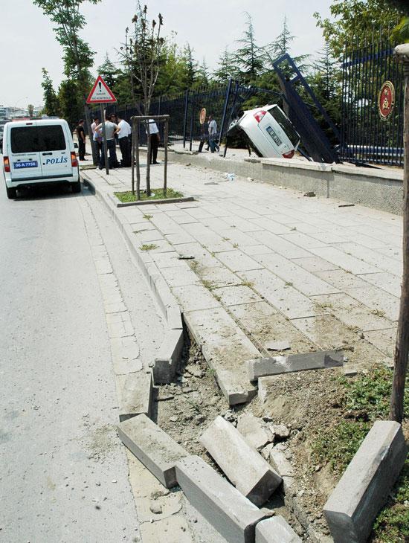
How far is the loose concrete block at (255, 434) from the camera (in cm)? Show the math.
Edge pixels: (240, 414), (266, 445)
Actual size ~ 23.0 cm
Apparent size = sqrt((266 - 240)**2 + (445 - 414)**2) = 40 px
Focal length ~ 580 px
Distance from the camera = focal length * actual size / apparent size = 580 * 23.0 / 40 = 333.5 cm
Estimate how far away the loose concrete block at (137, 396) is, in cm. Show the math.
Edge pixels: (134, 372), (134, 416)
Actual size ~ 29.5 cm
Apparent size = 416 - 372 = 44 px
Distance from the camera = focal length * actual size / apparent size = 580 * 29.5 / 44 = 388.9 cm
